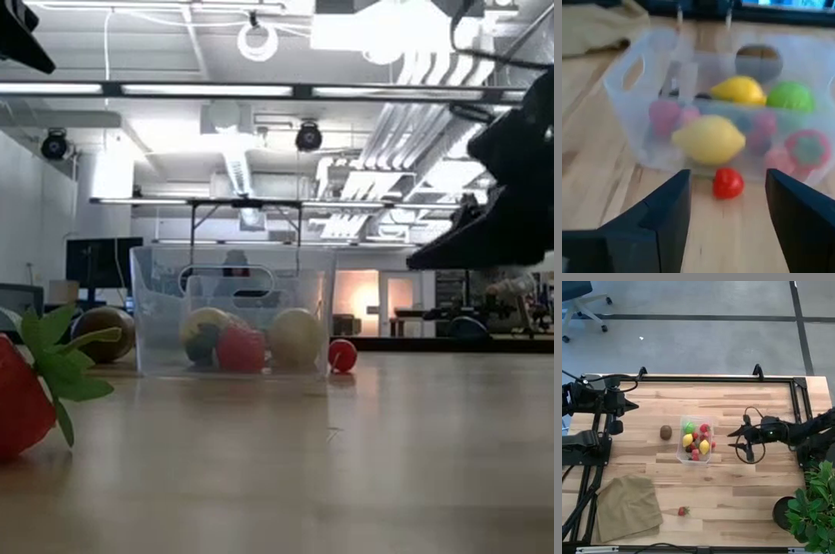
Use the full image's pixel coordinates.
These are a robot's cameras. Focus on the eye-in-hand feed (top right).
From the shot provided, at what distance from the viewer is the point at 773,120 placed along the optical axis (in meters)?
0.166

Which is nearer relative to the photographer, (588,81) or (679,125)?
(679,125)

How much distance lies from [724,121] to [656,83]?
19.4 centimetres

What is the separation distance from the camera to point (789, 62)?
421 mm

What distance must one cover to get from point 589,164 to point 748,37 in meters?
0.407

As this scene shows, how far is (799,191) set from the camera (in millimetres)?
80

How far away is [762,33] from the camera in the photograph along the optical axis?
52.4cm

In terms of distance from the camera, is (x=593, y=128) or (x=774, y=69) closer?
(x=593, y=128)

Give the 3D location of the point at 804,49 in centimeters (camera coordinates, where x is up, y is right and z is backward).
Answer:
(16.7, 20.4, -46.8)

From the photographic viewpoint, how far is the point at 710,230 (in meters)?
0.184

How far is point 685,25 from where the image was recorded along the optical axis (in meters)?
0.531

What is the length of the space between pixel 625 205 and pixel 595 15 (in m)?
0.468

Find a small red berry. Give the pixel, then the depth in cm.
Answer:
(727,183), 19.5 cm

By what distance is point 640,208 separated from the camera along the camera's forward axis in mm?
71

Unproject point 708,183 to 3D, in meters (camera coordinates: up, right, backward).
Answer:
(-0.042, 0.009, -0.217)

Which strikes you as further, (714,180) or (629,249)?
(714,180)

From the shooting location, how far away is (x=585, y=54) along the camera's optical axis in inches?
15.63

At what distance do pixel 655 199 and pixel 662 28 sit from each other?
0.500 meters
